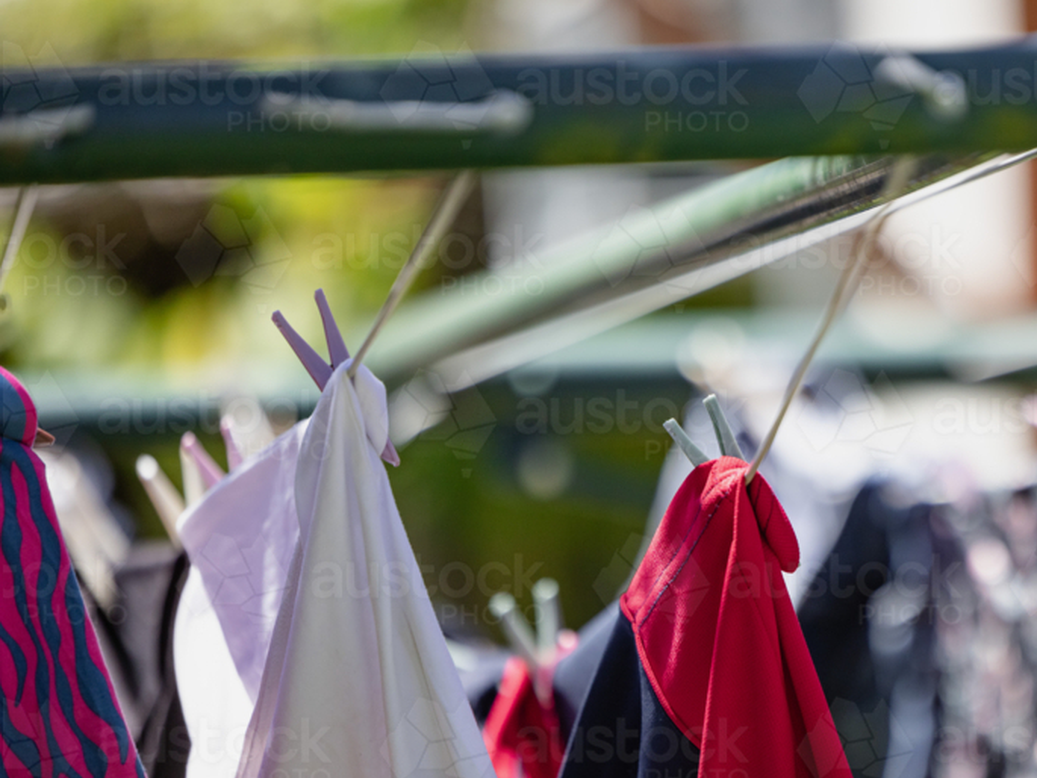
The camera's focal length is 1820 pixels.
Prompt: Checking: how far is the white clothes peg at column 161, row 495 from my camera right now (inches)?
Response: 34 in

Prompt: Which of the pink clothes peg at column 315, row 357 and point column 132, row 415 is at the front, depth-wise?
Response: the pink clothes peg at column 315, row 357

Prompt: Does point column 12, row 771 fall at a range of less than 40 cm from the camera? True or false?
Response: false

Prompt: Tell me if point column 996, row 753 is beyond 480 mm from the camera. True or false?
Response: true

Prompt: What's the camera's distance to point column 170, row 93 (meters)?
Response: 0.62 m

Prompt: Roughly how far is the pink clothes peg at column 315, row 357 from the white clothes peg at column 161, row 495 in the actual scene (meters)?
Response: 0.19 m

